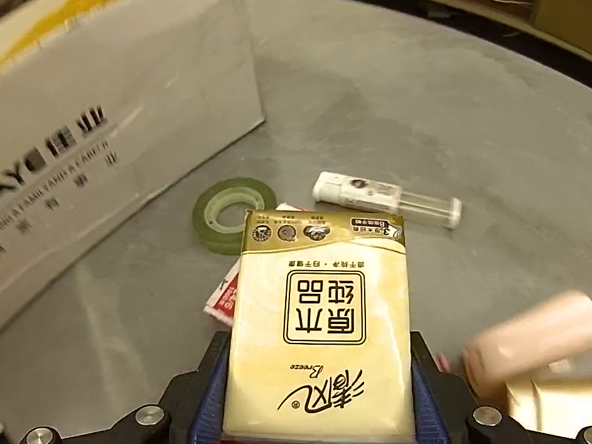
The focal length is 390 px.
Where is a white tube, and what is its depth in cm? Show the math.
Pixel: (384, 198)
Edges: (314, 184), (461, 215)
Span in pixels = sqrt((461 - 314)^2 + (215 - 184)^2) = 150 px
Real span ≈ 8.2 cm
Distance = focal length * real span / span in pixels = 390 * 8.2 / 150 = 21.3 cm
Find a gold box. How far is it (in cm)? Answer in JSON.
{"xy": [569, 402], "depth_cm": 10.1}
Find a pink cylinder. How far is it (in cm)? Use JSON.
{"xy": [538, 333], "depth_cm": 12.8}
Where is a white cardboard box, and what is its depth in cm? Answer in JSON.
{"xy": [55, 139], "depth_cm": 15.5}
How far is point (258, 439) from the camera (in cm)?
9.2
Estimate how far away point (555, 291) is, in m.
0.174
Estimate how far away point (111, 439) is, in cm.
6.5
